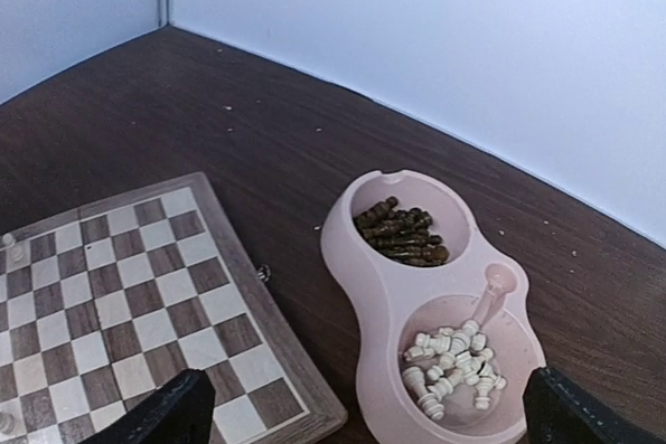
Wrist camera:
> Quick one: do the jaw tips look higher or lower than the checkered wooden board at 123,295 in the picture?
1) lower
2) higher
1)
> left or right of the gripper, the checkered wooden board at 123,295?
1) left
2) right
1)
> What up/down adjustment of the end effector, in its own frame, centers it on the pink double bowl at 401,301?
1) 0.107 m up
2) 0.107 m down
2)
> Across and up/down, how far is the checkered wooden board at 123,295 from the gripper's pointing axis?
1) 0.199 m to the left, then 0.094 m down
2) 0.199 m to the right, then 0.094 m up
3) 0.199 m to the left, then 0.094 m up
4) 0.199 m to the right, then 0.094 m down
1)
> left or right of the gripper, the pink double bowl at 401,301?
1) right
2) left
1)
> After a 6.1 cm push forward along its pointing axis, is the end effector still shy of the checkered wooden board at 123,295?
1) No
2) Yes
2)
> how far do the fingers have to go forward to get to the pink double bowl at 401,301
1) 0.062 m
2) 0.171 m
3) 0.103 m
2)
